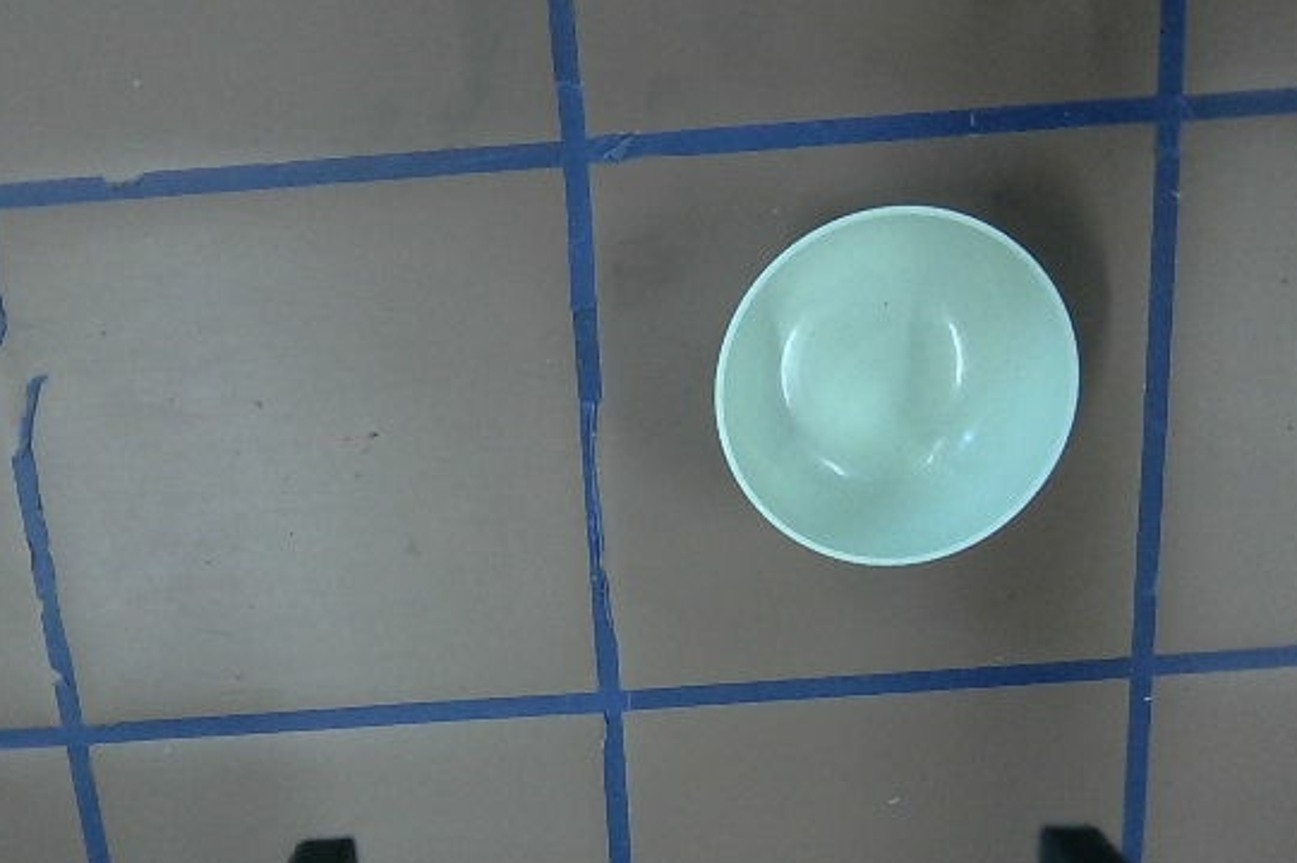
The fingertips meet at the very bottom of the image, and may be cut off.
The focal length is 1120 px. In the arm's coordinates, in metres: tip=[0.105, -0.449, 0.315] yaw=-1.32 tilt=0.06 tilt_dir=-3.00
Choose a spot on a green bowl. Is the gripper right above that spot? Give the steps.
Green bowl: pixel (900, 358)
Where the gripper would land: (643, 461)
Error right in the image ≈ 0.108 m
Error up in the image ≈ 0.042 m
Image right, in the arm's axes = (cos(yaw), sin(yaw)) = (cos(-1.32), sin(-1.32)) = (0.248, -0.969)
Image up, in the arm's axes = (-sin(yaw), cos(yaw)) = (0.969, 0.248)
Move = error right · image right + error up · image up = 0.108 · (0.248, -0.969) + 0.042 · (0.969, 0.248) = (0.067, -0.094) m
Goal = tip + move = (0.105, -0.449) + (0.067, -0.094) = (0.172, -0.543) m
Distance to move = √(0.067² + (-0.094)²) = 0.115 m
Lined up (within 0.02 m)? 0.115 ≥ 0.02, so no
